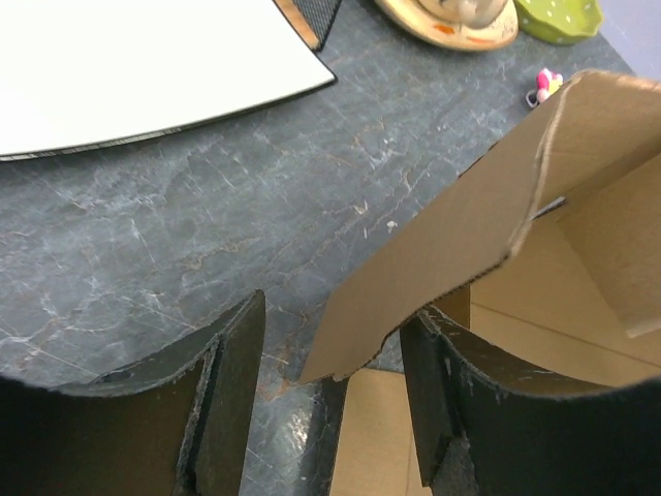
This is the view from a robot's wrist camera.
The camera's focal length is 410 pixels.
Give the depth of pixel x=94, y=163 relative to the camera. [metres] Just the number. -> 0.229
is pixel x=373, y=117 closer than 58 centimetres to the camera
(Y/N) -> Y
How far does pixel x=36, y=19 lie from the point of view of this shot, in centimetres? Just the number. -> 21.9
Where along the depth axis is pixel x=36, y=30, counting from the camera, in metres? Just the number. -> 0.216
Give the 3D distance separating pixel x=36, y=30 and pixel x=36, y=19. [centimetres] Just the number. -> 0.8
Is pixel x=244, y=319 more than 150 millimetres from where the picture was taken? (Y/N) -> N
